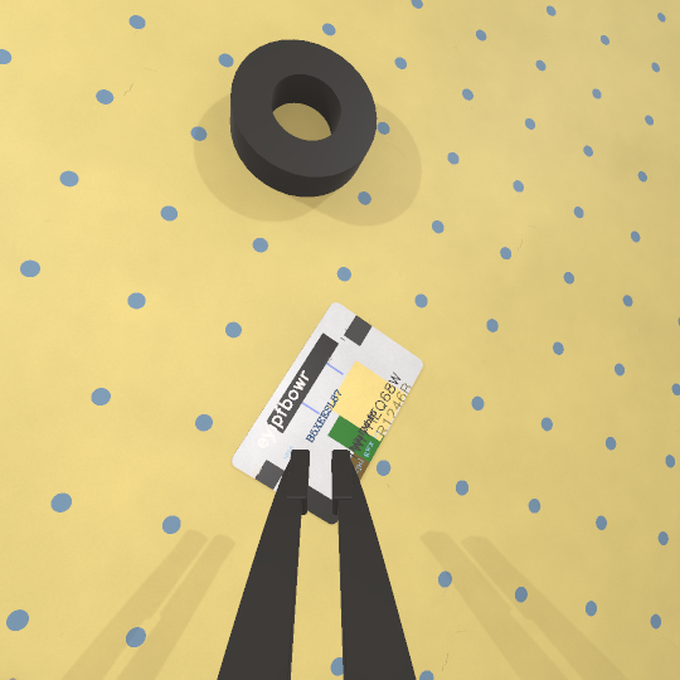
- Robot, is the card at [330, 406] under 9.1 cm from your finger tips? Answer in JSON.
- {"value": true}
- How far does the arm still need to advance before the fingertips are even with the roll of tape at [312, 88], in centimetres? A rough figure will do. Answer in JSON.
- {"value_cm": 11}
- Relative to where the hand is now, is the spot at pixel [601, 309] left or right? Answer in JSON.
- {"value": "right"}
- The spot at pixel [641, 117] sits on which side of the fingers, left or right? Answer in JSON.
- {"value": "right"}
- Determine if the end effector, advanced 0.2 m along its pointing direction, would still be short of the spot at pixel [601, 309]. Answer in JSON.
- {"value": false}
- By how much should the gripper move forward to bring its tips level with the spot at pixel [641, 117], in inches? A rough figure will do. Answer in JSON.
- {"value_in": 7}
